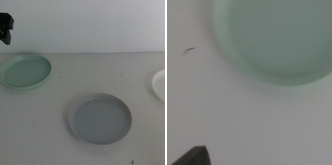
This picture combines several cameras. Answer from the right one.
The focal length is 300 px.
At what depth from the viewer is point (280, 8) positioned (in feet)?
1.35

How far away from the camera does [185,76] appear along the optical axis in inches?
16.43

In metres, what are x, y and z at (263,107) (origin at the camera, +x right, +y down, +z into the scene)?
(0.017, 0.031, 0.386)

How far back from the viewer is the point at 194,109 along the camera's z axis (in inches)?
15.90

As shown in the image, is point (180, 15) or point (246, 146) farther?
point (180, 15)

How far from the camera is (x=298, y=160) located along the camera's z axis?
14.19 inches

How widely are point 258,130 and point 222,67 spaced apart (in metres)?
0.10

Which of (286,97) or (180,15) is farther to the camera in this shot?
(180,15)

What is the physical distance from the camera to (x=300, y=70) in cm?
38.6

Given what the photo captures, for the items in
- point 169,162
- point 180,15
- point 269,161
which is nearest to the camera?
point 269,161

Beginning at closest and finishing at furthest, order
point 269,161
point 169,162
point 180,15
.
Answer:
1. point 269,161
2. point 169,162
3. point 180,15

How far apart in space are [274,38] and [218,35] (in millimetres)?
74

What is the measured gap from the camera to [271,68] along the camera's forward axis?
39.4 centimetres

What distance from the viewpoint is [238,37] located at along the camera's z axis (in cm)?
41.3

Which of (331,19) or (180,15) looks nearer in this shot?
(331,19)

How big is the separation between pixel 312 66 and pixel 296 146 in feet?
0.34

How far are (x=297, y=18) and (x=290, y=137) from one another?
158mm

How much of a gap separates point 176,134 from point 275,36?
177mm

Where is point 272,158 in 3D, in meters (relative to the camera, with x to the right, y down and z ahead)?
(0.027, 0.092, 0.368)

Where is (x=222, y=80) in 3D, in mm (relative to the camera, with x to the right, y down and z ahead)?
(-35, -3, 406)

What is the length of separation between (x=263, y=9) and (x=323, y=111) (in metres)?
0.16

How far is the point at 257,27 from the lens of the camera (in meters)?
0.41

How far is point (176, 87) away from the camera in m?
0.42
